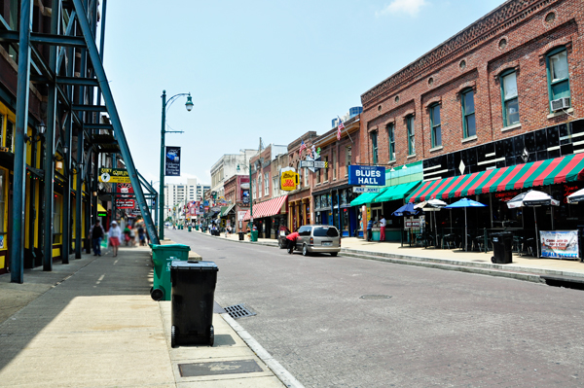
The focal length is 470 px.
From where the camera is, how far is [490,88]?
21781 mm

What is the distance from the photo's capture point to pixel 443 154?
80.9 ft

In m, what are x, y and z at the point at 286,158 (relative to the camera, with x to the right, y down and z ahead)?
(-0.54, -3.65, 47.09)

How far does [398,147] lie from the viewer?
94.8ft

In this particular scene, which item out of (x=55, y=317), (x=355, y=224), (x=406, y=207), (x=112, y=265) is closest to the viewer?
(x=55, y=317)

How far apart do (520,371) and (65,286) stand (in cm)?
968

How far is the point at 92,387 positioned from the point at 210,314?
186 cm

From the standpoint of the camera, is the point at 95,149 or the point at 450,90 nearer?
the point at 95,149

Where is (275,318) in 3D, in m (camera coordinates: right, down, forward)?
(-0.29, 2.21, 8.27)

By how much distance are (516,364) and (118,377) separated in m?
4.31

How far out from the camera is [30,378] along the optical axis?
15.1 feet

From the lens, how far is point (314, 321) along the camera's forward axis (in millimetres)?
7855

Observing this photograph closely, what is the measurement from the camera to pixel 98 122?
20.6 m

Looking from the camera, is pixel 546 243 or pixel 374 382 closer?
pixel 374 382

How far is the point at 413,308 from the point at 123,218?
216 inches

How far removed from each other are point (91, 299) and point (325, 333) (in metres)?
4.98

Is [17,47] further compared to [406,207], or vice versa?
[406,207]

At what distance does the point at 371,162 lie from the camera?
31.9 m

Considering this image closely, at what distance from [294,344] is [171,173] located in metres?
19.7

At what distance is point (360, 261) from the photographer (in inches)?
768

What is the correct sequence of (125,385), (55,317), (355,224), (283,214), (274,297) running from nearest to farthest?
(125,385), (55,317), (274,297), (355,224), (283,214)

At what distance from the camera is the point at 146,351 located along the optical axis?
18.7ft

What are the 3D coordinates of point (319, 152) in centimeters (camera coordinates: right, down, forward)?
(223, -336, 3738)
